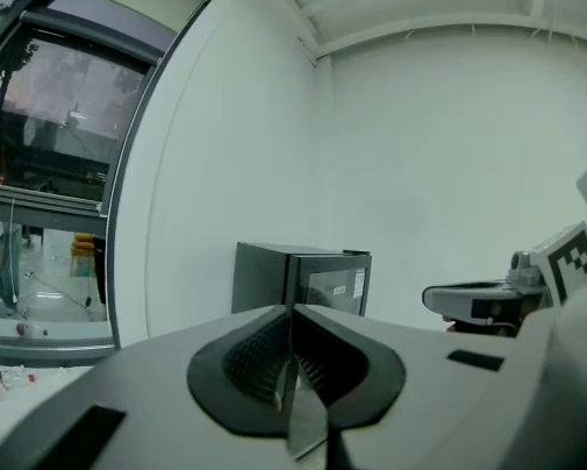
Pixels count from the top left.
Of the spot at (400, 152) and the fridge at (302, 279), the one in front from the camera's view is the fridge at (302, 279).
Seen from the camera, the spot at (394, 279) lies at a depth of 35.6 inches.
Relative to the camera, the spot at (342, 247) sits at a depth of 42.6 inches.
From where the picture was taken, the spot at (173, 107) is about 17.2 inches away.
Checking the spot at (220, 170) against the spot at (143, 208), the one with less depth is the spot at (143, 208).
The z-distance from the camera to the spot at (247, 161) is 28.9 inches.
